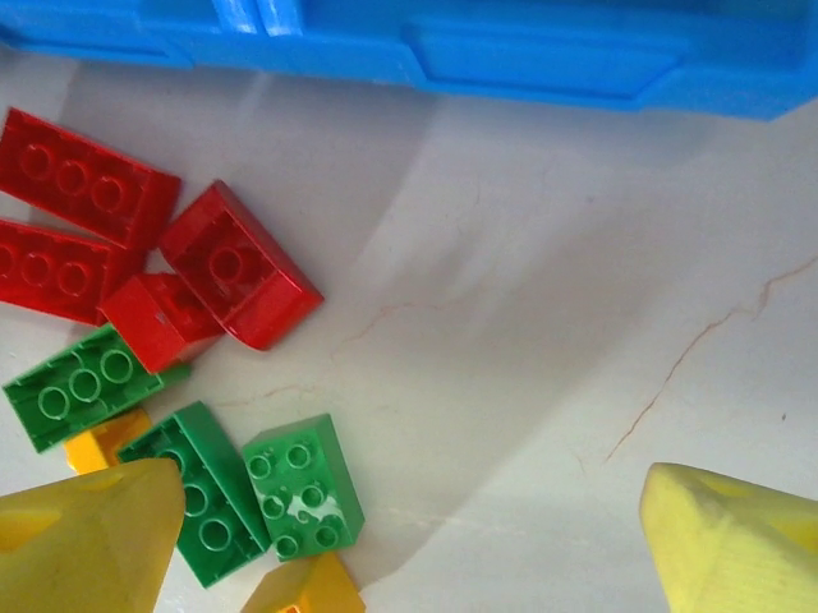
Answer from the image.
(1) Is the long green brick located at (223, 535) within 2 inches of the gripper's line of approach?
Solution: No
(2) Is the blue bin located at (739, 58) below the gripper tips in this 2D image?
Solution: No
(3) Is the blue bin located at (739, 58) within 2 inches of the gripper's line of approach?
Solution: No
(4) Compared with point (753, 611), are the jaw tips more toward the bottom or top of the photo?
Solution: Top
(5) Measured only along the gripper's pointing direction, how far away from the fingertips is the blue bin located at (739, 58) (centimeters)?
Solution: 7.2 centimeters
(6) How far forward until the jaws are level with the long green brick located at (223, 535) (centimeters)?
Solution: 6.3 centimeters
